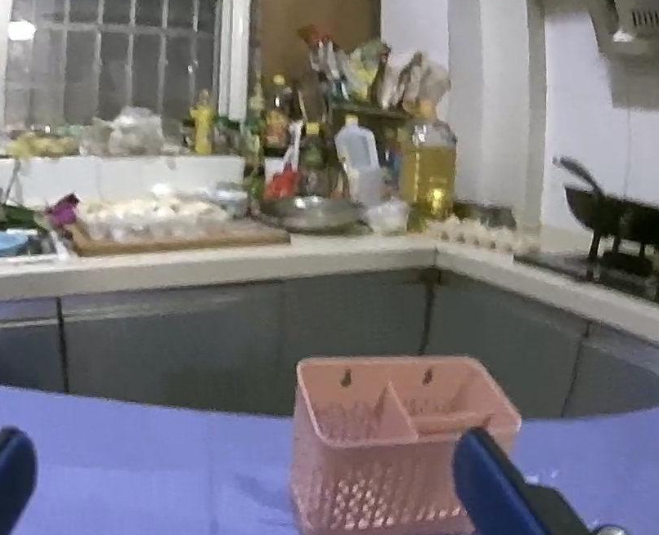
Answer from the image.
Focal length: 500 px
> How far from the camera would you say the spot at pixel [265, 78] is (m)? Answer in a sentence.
The camera is 1.41 m from the spot at pixel [265, 78].
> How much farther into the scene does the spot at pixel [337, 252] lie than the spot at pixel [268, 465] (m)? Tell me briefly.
Roughly 0.48 m farther from the camera.
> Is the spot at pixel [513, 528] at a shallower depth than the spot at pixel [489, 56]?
Yes
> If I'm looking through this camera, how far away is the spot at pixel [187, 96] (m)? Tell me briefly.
Around 1.45 m.
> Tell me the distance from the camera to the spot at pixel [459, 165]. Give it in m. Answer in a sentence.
It's about 1.41 m away.
